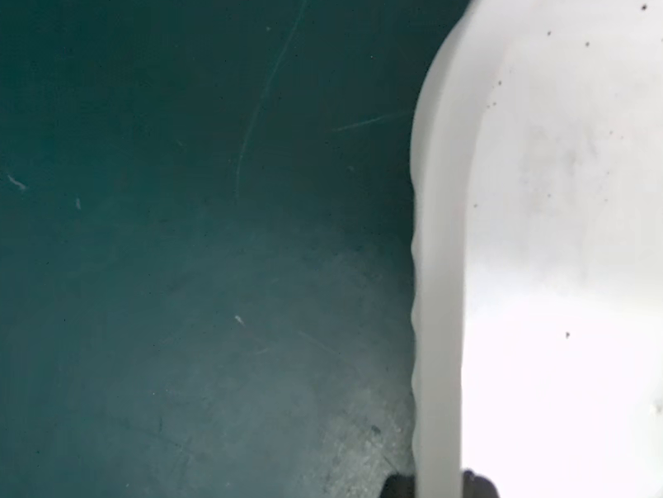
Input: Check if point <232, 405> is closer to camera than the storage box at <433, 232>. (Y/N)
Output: N
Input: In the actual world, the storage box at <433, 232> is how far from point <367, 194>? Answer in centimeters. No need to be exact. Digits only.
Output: 9
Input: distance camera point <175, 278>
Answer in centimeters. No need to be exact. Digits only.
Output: 18
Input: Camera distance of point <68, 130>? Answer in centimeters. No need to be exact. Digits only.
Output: 18
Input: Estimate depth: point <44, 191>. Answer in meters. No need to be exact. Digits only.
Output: 0.18
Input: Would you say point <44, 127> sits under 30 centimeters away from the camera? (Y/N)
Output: Y
